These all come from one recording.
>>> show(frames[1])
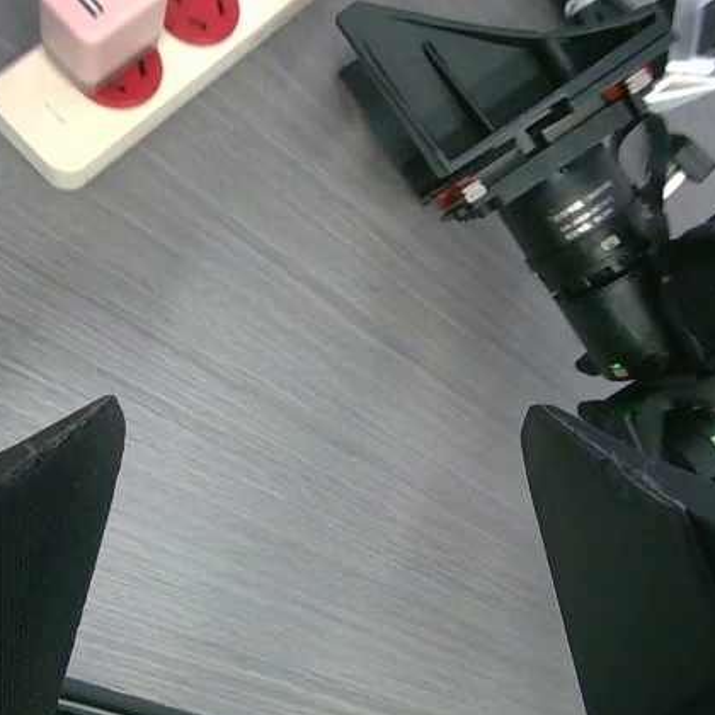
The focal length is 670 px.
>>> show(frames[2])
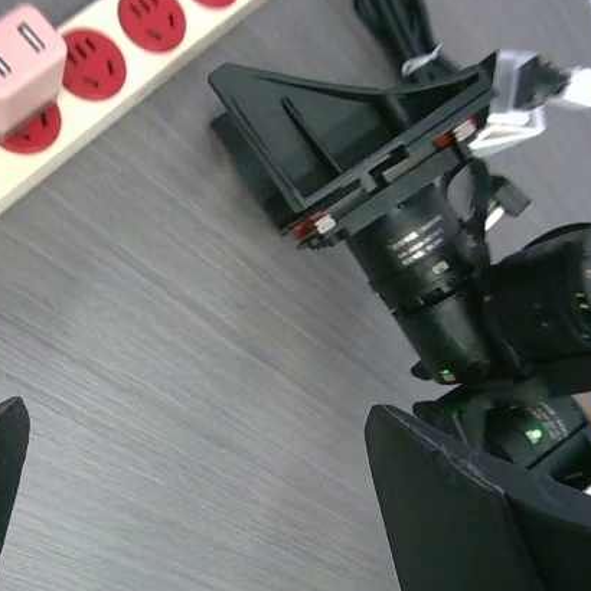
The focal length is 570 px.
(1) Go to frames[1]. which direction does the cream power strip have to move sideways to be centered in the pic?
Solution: right
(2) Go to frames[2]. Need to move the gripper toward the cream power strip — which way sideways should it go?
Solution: left
